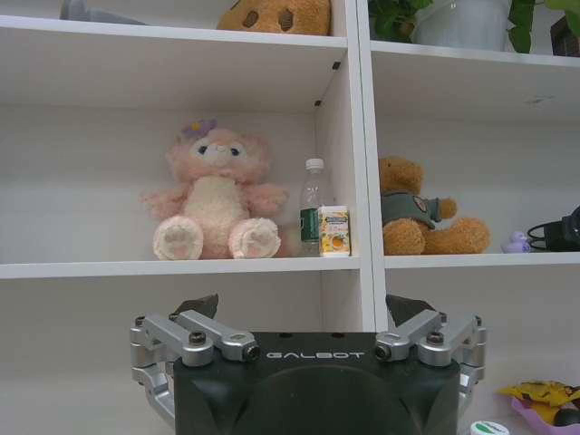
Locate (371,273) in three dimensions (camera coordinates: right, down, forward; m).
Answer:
(0.124, 0.077, 0.517)

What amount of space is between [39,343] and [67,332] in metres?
0.051

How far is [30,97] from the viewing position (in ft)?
2.211

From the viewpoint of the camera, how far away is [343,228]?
0.550m

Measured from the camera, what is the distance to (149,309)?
0.686m

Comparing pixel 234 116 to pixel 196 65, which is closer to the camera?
pixel 196 65

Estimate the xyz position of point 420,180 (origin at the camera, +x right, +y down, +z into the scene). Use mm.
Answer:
(266, -78, 699)

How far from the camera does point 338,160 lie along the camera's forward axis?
2.021 feet

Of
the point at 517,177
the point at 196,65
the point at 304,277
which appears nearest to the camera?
the point at 196,65

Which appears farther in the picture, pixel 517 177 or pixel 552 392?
pixel 517 177

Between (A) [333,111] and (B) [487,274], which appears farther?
(B) [487,274]

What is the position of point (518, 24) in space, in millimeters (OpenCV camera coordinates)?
(496, -417, 749)

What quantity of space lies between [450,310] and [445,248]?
0.779 feet

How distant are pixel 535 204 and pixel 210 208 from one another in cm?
76.7

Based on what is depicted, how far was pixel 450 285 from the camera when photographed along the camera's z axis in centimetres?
78.5

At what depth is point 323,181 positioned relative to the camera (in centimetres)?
64.2

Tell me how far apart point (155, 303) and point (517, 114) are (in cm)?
90.0

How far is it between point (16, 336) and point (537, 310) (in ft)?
3.562

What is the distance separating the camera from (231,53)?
56.3 centimetres

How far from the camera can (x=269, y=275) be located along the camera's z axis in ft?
2.406

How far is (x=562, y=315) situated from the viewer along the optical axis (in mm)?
811

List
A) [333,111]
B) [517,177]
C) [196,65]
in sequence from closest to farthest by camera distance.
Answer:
[196,65] → [333,111] → [517,177]

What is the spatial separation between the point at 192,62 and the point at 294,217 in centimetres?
34.3
